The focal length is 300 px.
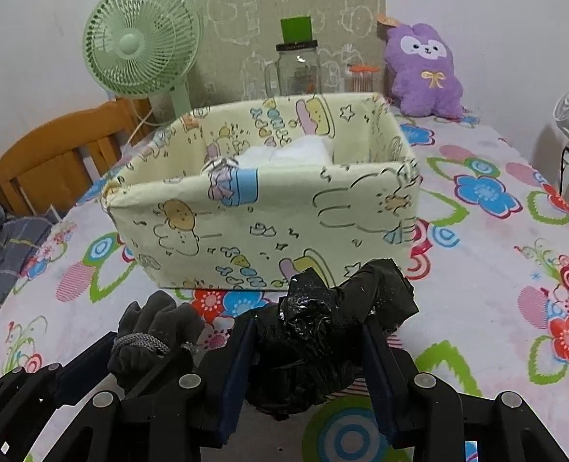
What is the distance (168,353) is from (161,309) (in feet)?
0.103

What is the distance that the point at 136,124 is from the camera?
0.626 metres

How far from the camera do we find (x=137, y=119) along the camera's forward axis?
24.31 inches

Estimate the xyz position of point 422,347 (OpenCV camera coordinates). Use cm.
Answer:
(8.3, 7.0, 15.6)

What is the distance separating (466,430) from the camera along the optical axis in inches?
2.16

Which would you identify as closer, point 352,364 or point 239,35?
point 352,364

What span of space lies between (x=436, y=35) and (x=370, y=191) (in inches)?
21.08

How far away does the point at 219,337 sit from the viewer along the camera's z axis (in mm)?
187

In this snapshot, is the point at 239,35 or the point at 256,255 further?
the point at 239,35

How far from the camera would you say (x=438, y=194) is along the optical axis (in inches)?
10.73

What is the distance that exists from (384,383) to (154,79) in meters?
0.504

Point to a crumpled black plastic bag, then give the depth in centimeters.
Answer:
[333, 319], 10.2 centimeters

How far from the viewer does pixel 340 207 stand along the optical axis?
0.151 m

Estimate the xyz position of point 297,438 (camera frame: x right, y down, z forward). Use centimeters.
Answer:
(0.5, 10.9, 12.9)

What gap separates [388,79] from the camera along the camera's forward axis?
0.554m

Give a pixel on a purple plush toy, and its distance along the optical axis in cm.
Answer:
[425,74], 42.4 cm

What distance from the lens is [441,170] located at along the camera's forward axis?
307 millimetres

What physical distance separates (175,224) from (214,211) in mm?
29

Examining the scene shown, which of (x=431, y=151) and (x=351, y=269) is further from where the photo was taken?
(x=431, y=151)

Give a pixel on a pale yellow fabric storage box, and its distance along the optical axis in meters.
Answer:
(270,218), 0.163 meters
